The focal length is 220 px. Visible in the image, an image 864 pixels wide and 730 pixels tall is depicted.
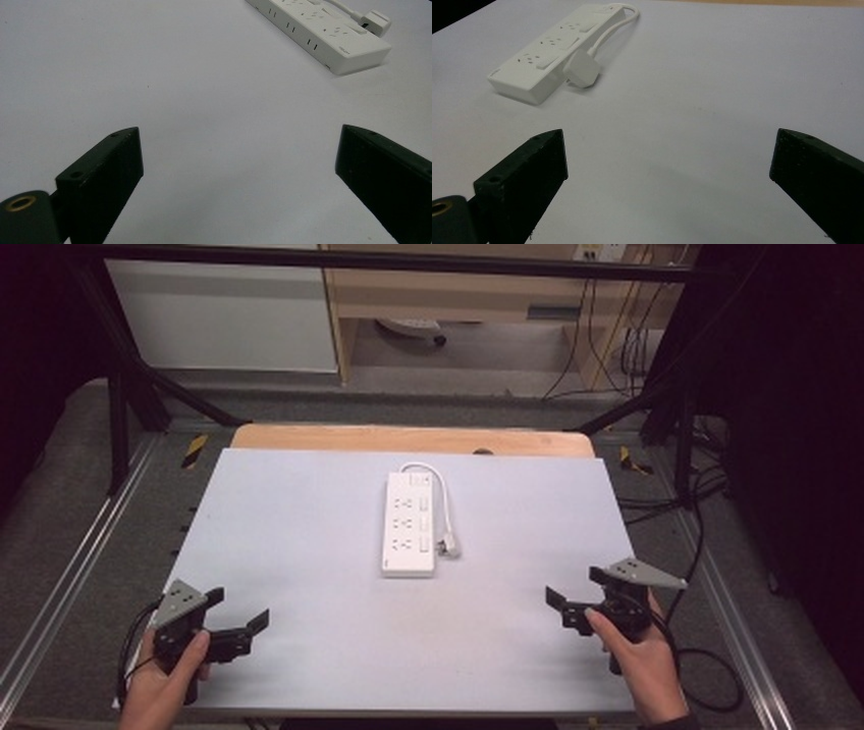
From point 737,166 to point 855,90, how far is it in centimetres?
14.1

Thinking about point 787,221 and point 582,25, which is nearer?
point 787,221

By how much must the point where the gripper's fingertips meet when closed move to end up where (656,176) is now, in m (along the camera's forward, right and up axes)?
(0.068, -0.001, -0.038)

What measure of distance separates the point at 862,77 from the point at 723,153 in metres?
0.16

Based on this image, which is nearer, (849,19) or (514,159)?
(514,159)

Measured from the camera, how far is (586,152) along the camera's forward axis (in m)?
0.21

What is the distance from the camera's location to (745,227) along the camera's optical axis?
0.15m

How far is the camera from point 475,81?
32.7cm

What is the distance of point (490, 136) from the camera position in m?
0.24

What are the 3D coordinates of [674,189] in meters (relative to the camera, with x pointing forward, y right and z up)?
(0.171, 0.020, -0.052)

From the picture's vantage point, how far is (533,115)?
25.3 centimetres

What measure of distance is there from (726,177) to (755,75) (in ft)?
0.42

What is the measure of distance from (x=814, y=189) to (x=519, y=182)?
0.09m

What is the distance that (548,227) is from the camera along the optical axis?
6.55 inches

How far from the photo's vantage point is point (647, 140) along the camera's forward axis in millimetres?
204

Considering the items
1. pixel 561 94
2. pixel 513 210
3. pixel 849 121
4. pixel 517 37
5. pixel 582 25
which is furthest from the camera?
pixel 517 37

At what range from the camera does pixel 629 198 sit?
17.1cm

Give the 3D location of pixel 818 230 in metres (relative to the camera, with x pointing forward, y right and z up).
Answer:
(0.139, 0.108, -0.069)

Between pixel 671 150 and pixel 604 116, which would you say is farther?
pixel 604 116

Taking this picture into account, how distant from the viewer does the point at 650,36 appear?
329mm

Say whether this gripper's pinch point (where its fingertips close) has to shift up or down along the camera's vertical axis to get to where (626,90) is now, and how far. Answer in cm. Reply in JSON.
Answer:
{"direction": "up", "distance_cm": 4.3}

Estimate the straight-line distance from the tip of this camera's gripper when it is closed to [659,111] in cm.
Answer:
11.5

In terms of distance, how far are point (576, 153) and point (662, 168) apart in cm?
8.4

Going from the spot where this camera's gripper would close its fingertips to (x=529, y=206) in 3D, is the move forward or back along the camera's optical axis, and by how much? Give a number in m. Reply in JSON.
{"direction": "back", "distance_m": 0.045}

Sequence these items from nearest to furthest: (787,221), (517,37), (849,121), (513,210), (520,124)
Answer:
(513,210) < (787,221) < (849,121) < (520,124) < (517,37)

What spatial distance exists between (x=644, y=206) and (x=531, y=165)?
0.372 ft

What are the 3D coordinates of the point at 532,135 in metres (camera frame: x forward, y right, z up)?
(0.230, -0.120, -0.015)
